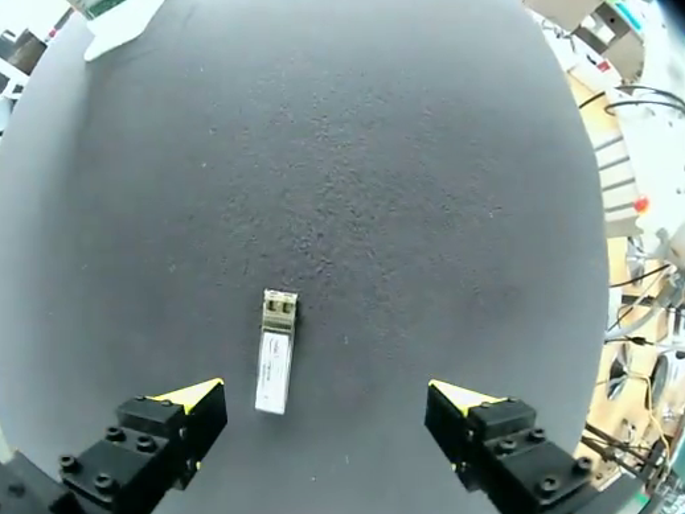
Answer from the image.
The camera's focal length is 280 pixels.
How far from the camera would you say pixel (299, 329) is? No need to be exact. Say it as you would aloud.
One hundred nineteen millimetres
Determine whether the module at (273, 352) is positioned at a distance of less than 200 millimetres from the camera. True or false?
True
Find the depth of pixel (483, 160). No need to be exact. Say it as you would aloud.
One hundred thirty-four millimetres
Now find how far the module at (273, 352) is from pixel (483, 160). No need to be exact. Say it as you would aloud.
One hundred forty-five millimetres
In three-dimensional space, how far apart are pixel (184, 237) and pixel (362, 153)? No need to be exact. Say it as you would aloud.
Ninety-six millimetres
Pixel (403, 379) — depth? No need to be exact. Say it as you would aloud.
One hundred eighteen millimetres
Estimate how far from the lens pixel (184, 237) is. No need to be exact. Say it as you would aloud.
One hundred twenty-one millimetres
